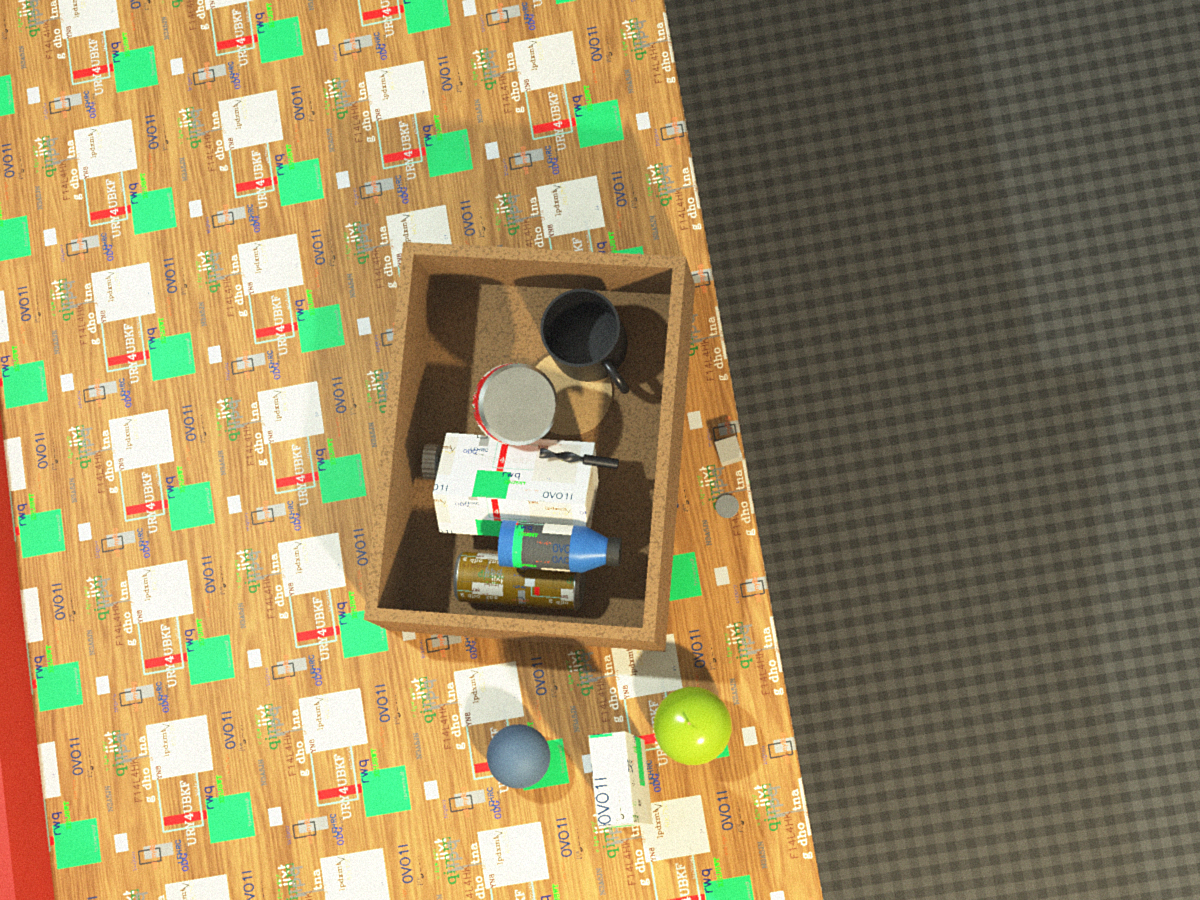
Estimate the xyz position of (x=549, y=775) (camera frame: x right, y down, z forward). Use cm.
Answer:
(-5.3, 34.3, 235.2)

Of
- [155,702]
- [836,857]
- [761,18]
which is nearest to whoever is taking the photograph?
[155,702]

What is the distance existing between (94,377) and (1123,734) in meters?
1.382

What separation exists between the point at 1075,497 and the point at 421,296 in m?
1.018

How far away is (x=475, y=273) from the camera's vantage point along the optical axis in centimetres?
240.6

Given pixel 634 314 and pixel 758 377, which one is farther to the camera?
pixel 758 377

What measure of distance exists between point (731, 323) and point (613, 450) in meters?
0.691

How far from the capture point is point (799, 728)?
115.90 inches

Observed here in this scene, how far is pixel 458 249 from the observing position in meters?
2.340

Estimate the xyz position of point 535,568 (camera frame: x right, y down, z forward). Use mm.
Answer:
(-66, 122, 2298)

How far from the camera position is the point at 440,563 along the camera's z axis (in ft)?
7.885

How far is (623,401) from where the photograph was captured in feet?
7.907

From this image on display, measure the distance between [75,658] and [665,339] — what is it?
2.404 ft

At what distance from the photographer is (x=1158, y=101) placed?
3.032 m

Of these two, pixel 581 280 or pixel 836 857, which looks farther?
pixel 836 857

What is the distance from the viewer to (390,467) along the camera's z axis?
2.308m

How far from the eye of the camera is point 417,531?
241.3 cm
